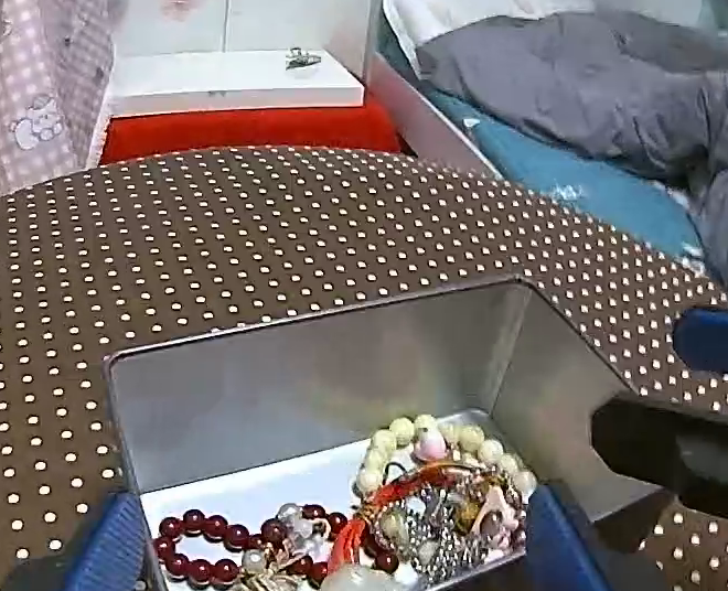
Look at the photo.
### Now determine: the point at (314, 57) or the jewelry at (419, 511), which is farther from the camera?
the point at (314, 57)

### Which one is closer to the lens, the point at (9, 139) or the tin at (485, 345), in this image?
the tin at (485, 345)

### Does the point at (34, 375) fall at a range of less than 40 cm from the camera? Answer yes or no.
yes

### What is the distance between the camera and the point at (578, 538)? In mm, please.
96 mm

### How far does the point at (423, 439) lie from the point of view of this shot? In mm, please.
240 mm

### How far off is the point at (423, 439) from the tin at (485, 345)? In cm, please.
4.0 cm

